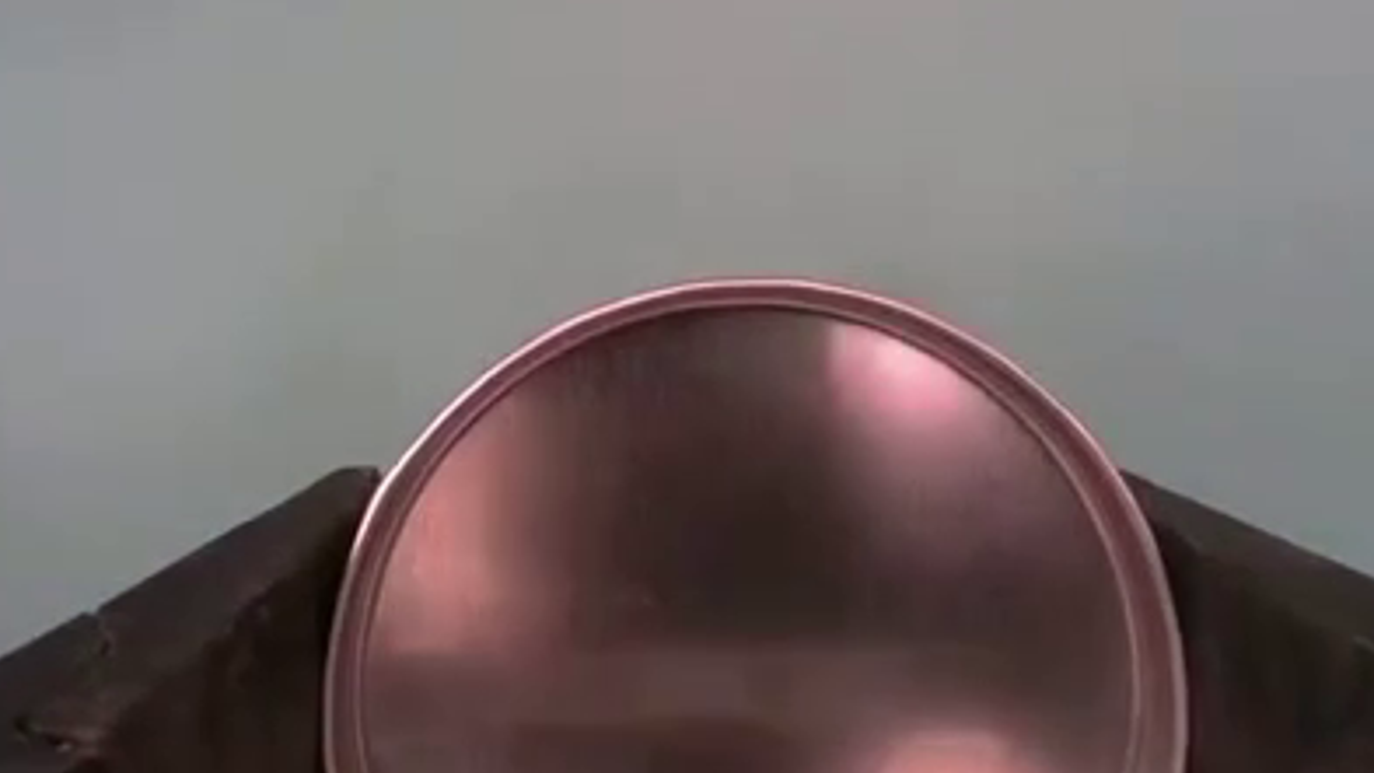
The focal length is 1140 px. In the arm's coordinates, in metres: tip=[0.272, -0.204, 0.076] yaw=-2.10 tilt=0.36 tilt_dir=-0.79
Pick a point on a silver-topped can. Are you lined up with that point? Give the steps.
Silver-topped can: at (753, 624)
Where the gripper would land: (737, 519)
Offset right in the image ≈ -0.002 m
Offset up in the image ≈ -0.005 m
Image right, in the arm's axes = (cos(yaw), sin(yaw)) = (cos(-2.10), sin(-2.10)) = (-0.505, -0.863)
Image up, in the arm's axes = (-sin(yaw), cos(yaw)) = (0.863, -0.505)
Move = offset right × image right + offset up × image up = -0.002 × (-0.505, -0.863) + (-0.005) × (0.863, -0.505) = (-0.003, 0.004) m
Target = tip + move = (0.272, -0.204) + (-0.003, 0.004) = (0.269, -0.200) m
Length of the move = √((-0.003)² + 0.004²) = 0.005 m
Lined up (within 0.02 m)? 0.005 < 0.02, so yes
